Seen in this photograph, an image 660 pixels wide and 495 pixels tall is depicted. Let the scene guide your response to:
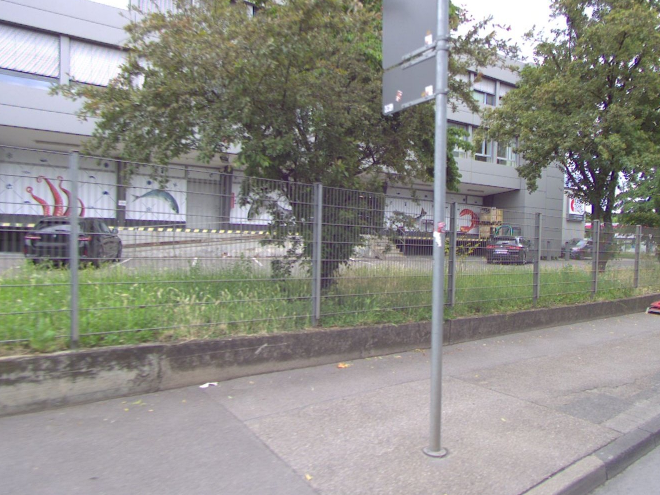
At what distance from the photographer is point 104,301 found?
193 inches

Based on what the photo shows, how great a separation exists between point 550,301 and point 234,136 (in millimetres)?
6391

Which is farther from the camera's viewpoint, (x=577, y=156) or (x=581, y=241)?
(x=577, y=156)

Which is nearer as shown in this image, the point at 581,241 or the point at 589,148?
the point at 581,241

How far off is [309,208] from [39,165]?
1779cm

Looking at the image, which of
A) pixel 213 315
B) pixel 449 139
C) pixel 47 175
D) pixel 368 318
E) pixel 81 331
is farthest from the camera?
pixel 47 175

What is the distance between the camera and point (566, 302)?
9.21 m

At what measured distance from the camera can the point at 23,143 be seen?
20209 mm

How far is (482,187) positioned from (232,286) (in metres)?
29.3

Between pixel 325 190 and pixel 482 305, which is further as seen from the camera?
pixel 482 305

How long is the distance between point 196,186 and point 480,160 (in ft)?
56.7

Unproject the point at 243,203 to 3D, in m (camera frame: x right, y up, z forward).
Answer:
(-0.85, 0.42, 4.94)

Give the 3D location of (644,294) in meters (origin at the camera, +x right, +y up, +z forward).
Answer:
(7.37, -1.07, 11.58)

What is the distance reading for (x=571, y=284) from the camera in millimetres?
10559

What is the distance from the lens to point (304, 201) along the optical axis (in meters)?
6.41

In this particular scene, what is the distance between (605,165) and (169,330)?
13.0 m

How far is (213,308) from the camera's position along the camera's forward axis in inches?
220

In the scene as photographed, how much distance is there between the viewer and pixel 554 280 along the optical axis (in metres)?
10.9

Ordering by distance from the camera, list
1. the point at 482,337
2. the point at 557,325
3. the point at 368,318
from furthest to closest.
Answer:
the point at 557,325 > the point at 482,337 > the point at 368,318

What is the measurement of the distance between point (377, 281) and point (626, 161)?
7758mm

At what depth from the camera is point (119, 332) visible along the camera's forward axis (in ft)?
14.5

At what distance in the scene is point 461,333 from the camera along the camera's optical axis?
23.1 ft

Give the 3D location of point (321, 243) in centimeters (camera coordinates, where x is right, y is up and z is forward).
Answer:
(-10, 5, 631)
